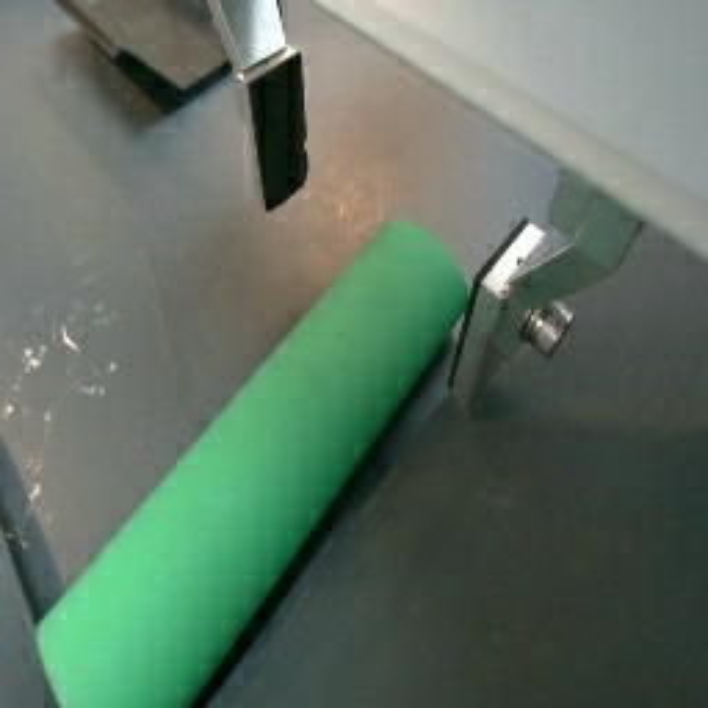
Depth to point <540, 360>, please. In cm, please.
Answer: Depth: 16.7 cm.
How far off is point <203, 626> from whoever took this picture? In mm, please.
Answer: It's roughly 113 mm from the lens.
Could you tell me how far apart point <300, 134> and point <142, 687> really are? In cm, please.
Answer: Around 14.7 cm, point to point.
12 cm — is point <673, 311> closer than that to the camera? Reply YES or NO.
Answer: NO
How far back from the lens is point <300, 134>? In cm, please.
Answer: The depth is 17.2 cm.
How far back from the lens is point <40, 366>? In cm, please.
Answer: I'd estimate 18.1 cm.
